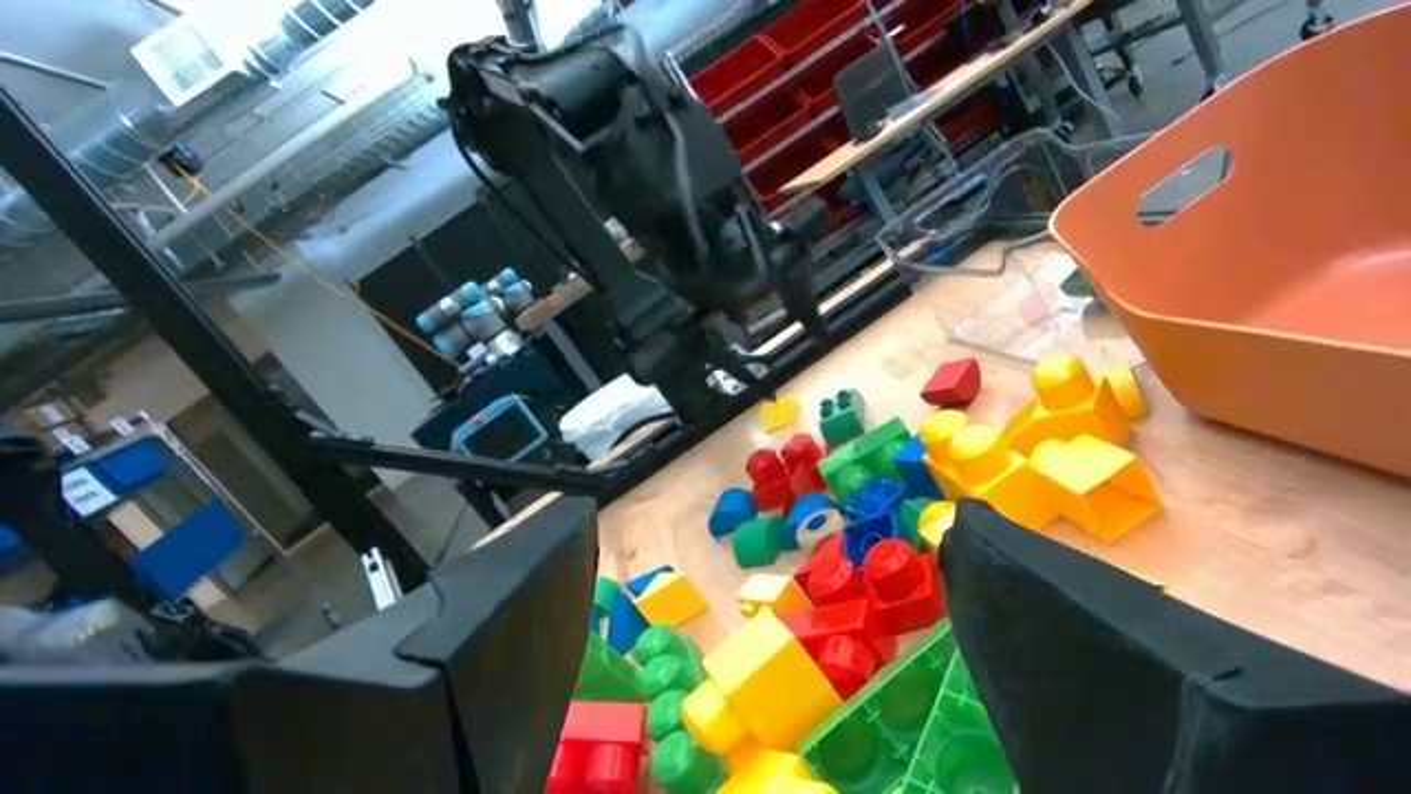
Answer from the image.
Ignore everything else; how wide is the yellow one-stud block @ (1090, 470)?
4.2 cm
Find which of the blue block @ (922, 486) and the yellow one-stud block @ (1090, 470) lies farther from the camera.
The blue block
